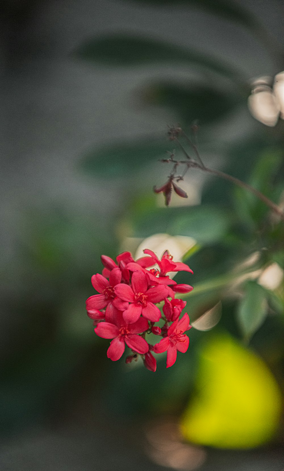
measured depth of the red flower cluster at (139, 307): 19.1 centimetres
camera depth of the pink blossom at (174, 340): 20.5 centimetres
camera range to the point at (147, 301): 19.4 centimetres
